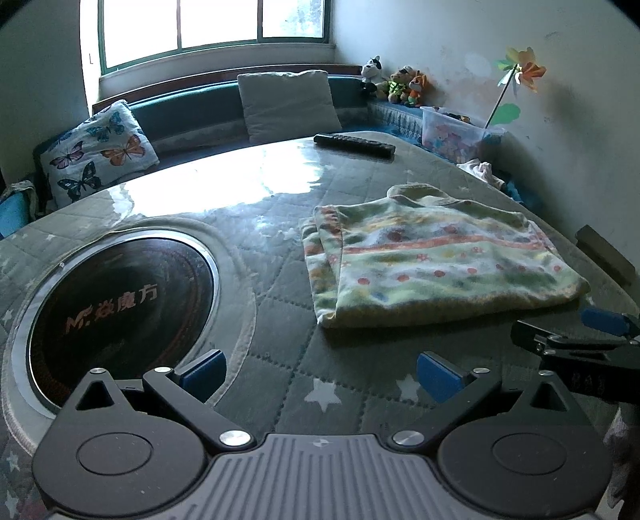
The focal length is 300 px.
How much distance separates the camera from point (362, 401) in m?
0.183

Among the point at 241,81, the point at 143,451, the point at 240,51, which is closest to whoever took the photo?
the point at 143,451

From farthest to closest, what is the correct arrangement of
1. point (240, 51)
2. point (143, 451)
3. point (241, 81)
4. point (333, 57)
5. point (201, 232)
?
point (333, 57), point (240, 51), point (241, 81), point (201, 232), point (143, 451)

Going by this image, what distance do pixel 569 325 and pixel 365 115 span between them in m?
2.056

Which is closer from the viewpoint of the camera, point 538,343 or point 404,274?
point 538,343

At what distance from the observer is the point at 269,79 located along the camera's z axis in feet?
4.781

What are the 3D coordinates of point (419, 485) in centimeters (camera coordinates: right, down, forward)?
(1.8, 3.7, 4.2)

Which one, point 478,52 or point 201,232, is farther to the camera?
point 478,52

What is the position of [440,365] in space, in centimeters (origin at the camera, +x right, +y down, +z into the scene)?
(5.3, 3.8, 12.3)

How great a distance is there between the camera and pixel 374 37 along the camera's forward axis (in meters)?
1.707

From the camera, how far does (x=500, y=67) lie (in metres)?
0.970

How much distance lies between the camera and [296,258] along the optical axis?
0.944 ft

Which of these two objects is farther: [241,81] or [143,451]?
[241,81]

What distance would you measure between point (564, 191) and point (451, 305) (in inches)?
57.05

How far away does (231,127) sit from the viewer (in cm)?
157.1

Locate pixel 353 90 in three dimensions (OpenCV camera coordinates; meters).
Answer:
(0.215, -1.331, 1.767)

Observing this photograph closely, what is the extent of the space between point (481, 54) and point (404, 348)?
1.781m

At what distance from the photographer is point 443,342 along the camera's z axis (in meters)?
0.219

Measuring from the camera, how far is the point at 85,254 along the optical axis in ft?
0.962

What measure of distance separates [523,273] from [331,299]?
19.8 cm

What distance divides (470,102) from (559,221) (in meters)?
0.838

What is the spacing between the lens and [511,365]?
20.0cm

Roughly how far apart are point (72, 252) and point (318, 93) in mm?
1762
